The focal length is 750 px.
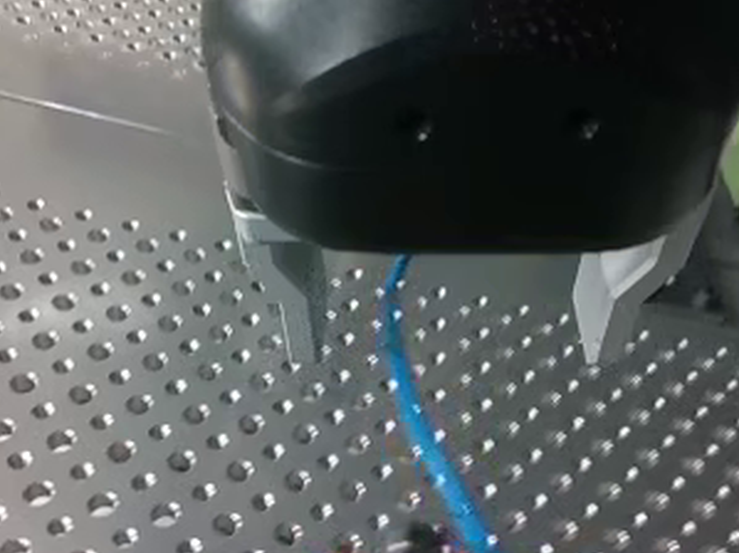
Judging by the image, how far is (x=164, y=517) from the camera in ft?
0.801

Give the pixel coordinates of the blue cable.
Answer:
(426,433)

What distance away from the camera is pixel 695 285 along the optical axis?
38.5cm

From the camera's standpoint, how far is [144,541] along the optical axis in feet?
0.784

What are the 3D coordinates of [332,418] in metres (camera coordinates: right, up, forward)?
(-0.014, -0.054, 0.285)

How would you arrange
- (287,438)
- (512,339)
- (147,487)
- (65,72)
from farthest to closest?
1. (65,72)
2. (512,339)
3. (287,438)
4. (147,487)

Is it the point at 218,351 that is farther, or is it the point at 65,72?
the point at 65,72

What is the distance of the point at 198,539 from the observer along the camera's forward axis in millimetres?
242

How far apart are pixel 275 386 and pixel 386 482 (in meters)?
0.057

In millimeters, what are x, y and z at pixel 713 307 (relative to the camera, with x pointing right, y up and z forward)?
(173, -16, 373)

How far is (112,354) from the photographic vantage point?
28.7 cm

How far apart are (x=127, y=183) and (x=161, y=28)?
0.141 meters

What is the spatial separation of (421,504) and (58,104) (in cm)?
26.6

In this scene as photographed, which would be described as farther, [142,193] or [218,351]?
[142,193]

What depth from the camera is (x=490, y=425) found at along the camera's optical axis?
0.978ft

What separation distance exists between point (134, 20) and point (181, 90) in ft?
0.232

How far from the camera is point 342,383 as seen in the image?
0.977ft

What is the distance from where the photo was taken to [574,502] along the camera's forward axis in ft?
0.921
